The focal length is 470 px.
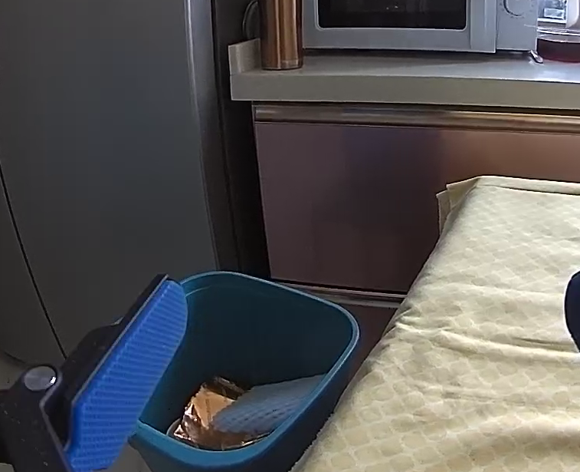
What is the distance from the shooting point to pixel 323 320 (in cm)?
40.5

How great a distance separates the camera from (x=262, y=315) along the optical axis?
44.7 centimetres

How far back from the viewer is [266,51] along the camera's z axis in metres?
0.701

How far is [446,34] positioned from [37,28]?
0.711m

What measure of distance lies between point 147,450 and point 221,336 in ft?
0.643

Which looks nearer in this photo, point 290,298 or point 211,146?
point 290,298

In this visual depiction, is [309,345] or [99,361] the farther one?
[309,345]

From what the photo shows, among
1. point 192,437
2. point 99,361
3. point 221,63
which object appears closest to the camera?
point 99,361

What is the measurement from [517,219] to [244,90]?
460 millimetres

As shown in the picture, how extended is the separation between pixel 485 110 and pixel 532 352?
449 mm

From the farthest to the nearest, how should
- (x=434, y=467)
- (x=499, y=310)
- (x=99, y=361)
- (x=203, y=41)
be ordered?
(x=203, y=41)
(x=499, y=310)
(x=434, y=467)
(x=99, y=361)

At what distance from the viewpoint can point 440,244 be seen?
375 mm

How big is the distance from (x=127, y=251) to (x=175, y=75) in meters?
0.338

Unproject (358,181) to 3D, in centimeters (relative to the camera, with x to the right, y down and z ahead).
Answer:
(10.5, -8.2, 70.9)

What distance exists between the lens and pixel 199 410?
1.419ft

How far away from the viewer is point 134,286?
84.9 centimetres

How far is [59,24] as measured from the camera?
2.129 ft

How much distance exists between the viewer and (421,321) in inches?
11.38

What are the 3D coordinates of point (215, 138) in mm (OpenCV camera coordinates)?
(-115, -144, 705)

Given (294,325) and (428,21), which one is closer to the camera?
(294,325)

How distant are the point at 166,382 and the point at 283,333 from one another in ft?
0.422

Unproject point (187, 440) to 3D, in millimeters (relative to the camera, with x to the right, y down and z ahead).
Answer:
(-100, 191, 402)

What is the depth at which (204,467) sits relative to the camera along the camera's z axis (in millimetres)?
258
